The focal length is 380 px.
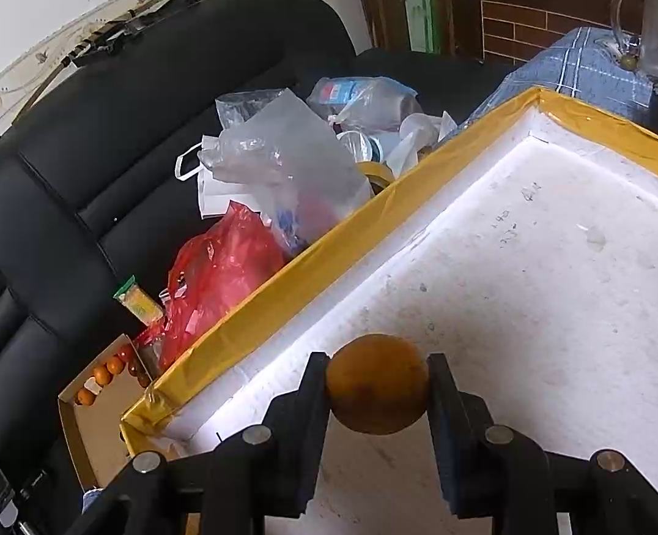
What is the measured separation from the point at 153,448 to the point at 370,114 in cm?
70.4

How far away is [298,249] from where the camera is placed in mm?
523

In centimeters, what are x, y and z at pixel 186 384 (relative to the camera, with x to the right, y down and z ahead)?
(-5.6, 4.4, 13.5)

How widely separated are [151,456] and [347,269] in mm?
122

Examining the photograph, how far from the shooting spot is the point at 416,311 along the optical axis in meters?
0.17

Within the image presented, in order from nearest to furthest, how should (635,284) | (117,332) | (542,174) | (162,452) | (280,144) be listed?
(162,452)
(635,284)
(542,174)
(280,144)
(117,332)

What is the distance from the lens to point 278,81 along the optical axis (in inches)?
33.61

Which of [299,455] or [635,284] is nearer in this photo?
[299,455]

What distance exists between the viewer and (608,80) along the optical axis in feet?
0.95

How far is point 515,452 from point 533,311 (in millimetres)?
113

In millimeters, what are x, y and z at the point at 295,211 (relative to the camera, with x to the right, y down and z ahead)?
(-46, -76, 510)

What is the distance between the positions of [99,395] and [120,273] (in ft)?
0.77

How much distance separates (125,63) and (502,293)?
821 millimetres

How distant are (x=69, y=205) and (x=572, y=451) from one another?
2.616ft

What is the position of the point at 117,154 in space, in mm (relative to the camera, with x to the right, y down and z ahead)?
(-430, -220, 648)

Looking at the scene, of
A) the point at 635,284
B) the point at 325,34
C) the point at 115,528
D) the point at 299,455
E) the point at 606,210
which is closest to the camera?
the point at 115,528

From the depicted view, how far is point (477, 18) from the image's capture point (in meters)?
0.82

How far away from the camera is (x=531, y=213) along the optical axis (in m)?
0.20

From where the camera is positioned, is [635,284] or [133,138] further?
[133,138]

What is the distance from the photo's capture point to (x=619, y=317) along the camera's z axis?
144 millimetres

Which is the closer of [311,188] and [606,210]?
[606,210]

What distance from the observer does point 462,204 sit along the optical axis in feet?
0.68

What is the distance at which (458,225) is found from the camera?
0.656 ft
